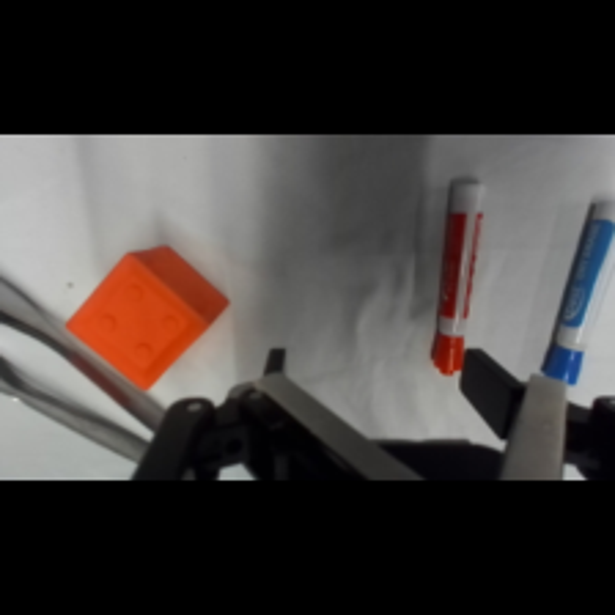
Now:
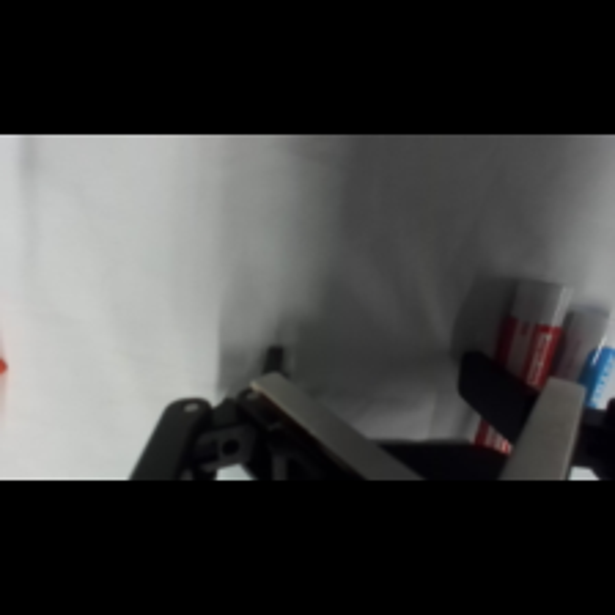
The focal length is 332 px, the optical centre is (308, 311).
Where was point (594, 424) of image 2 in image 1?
on the gripper
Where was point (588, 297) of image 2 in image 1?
out of view
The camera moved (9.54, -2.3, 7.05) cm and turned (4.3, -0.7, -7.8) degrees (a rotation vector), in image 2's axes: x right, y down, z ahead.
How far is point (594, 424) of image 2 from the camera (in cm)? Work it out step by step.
Same point in image 1: it moves with the camera, so can't triangulate
Depth ≈ 10.1 cm
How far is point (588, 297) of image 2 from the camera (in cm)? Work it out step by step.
Same point in image 1: out of view, so can't triangulate
Depth ≈ 15.0 cm
